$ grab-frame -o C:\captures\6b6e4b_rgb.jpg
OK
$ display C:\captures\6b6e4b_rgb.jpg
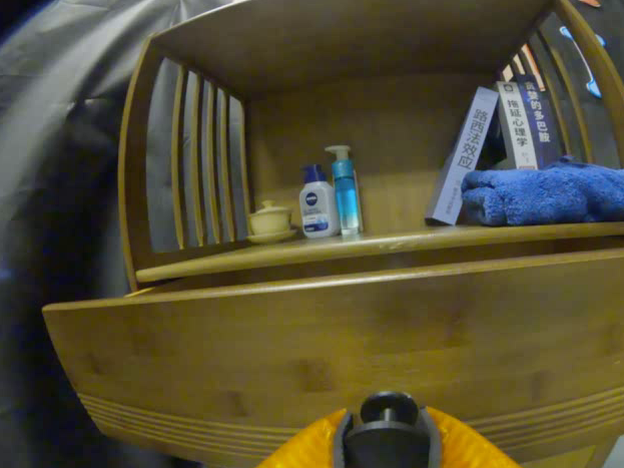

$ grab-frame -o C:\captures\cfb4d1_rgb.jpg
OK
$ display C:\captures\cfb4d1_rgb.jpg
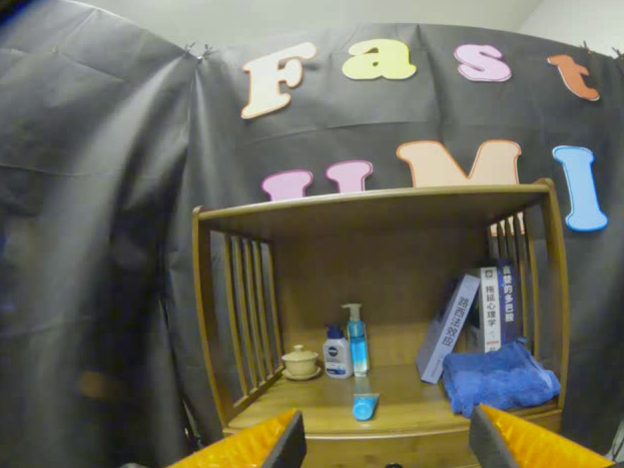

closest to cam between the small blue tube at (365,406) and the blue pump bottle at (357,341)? small blue tube
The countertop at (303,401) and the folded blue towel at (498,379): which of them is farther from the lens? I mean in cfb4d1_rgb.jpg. countertop
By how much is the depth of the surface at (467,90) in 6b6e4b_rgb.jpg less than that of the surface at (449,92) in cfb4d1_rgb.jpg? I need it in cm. 36.6
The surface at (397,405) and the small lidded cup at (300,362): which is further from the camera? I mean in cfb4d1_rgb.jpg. small lidded cup at (300,362)
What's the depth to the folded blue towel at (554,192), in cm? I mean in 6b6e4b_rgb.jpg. 21.6
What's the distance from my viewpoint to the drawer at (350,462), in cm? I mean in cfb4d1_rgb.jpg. 35.2
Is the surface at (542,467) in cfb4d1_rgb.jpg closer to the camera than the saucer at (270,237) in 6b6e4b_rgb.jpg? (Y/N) Y.
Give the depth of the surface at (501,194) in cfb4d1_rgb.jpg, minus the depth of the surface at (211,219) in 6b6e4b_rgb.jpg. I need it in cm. -10.9
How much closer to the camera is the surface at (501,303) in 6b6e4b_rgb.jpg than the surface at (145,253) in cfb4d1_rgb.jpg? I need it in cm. 70.6
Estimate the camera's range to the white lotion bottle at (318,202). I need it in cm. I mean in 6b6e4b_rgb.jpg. 53.4
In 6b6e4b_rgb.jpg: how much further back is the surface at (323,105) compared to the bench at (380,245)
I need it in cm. 37.8
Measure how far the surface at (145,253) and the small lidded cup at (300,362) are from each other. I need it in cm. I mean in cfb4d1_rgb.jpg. 54.6
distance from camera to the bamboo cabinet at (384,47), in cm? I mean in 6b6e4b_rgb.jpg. 47.4
